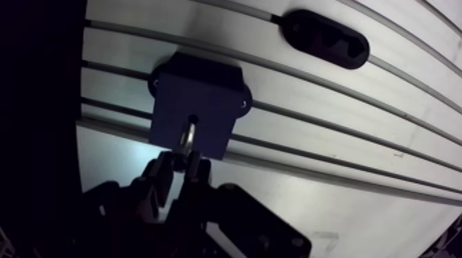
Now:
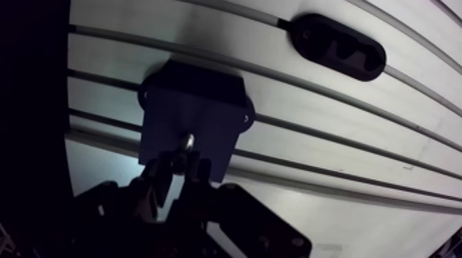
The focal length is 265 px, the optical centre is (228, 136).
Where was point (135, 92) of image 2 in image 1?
[146, 82]
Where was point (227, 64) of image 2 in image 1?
[227, 55]
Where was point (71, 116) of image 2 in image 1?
[83, 104]
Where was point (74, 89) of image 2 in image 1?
[87, 79]
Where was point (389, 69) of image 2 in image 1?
[374, 59]
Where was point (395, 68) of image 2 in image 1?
[380, 59]
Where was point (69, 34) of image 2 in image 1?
[85, 28]
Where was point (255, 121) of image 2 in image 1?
[252, 107]
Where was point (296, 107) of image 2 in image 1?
[289, 94]
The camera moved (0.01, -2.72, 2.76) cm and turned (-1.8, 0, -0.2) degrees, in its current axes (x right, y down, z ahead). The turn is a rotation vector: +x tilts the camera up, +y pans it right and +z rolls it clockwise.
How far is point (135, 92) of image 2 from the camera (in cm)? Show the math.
In image 1: (146, 82)
Lens distortion: too large to triangulate
Estimated depth ≈ 26.0 cm
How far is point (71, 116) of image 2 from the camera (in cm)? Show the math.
In image 1: (83, 104)
Lens distortion: too large to triangulate
Estimated depth ≈ 27.4 cm
